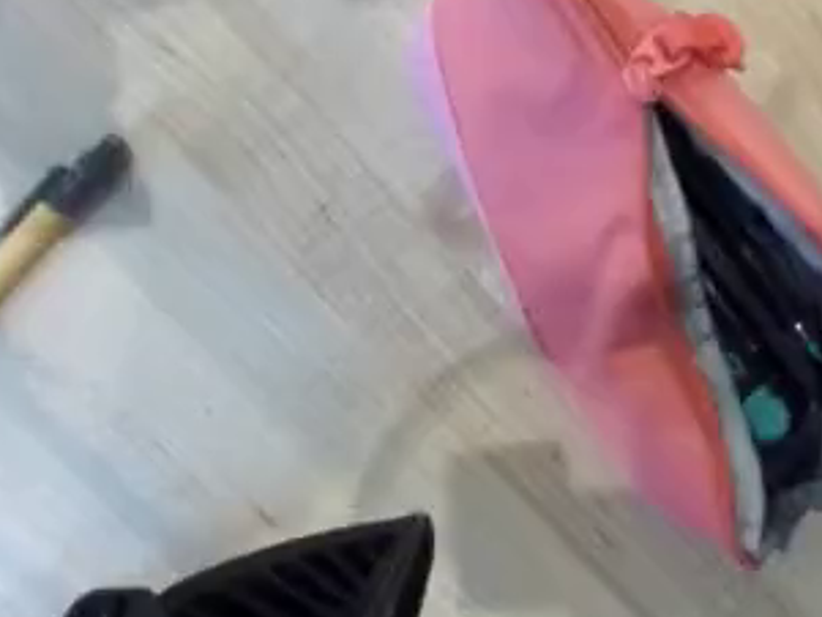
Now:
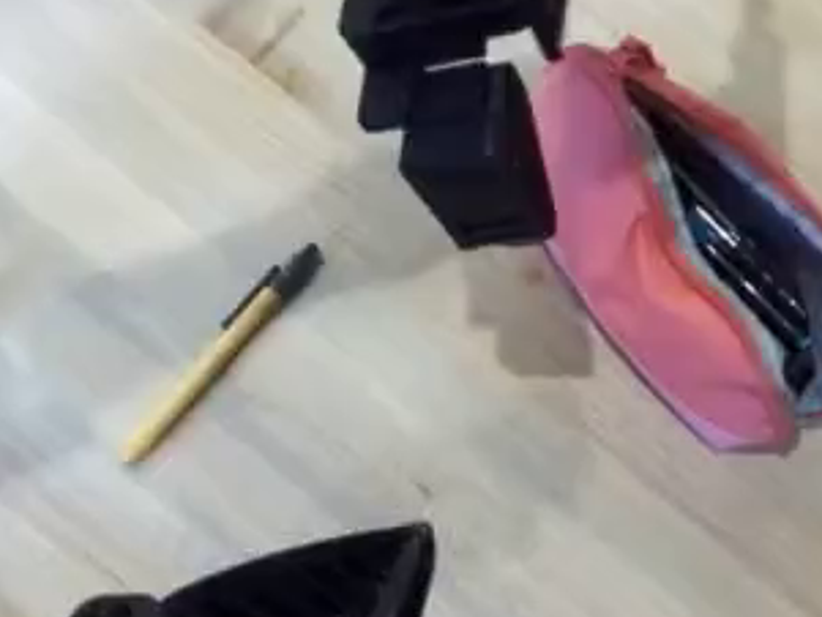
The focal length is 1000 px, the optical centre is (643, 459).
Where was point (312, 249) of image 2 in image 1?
[115, 145]
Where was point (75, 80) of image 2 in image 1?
out of view
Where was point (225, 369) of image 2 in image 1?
out of view
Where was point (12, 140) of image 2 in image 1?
out of view
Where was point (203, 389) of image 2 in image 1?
out of view
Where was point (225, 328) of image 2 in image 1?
out of view
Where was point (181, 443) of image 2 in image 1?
out of view
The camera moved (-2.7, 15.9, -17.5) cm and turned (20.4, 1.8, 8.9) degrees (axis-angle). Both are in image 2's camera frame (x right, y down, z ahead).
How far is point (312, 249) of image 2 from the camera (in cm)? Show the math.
Match in image 1: (115, 145)
Lens distortion: small
Corrected for the turn = (115, 145) rotated by (-20.4, -1.8, -8.9) degrees = (77, 593)
Disparity in y = 593 - 249 = 344 px
Pixels from centre = 593 - 459 = 134 px
Depth = (focal length · move down - pixels from centre · move ahead) / disparity = (1000 · 15.9 - 134 · (-17.5)) / 344 = (15900 - (-2345)) / 344 = 18245 / 344 = 53.0 cm
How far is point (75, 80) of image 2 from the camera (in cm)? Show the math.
Match in image 1: out of view, so can't triangulate
Depth ≈ 54.4 cm
